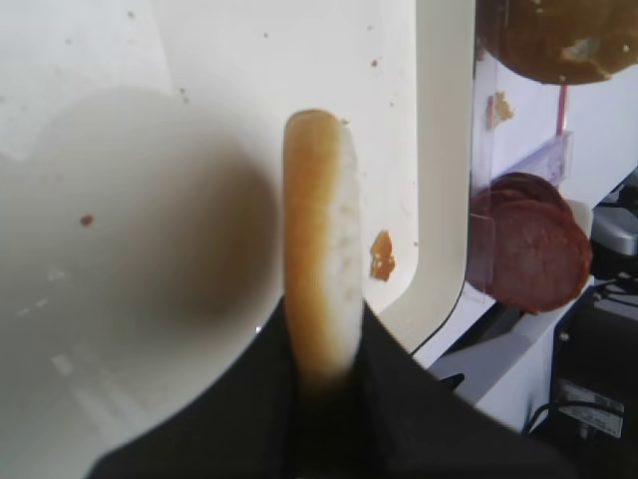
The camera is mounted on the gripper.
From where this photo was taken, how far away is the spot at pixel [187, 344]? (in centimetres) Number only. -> 17
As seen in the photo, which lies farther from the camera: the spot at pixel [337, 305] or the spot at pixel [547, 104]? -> spot at pixel [547, 104]
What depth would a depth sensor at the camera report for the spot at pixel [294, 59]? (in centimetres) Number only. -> 17
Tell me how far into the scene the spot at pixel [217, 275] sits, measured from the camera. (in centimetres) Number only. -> 17
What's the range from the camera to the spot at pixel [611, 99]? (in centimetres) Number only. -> 45
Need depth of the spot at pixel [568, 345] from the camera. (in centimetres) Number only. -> 40
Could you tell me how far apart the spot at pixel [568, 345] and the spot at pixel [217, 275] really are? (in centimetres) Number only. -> 34
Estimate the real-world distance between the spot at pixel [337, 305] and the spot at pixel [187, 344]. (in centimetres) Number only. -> 10
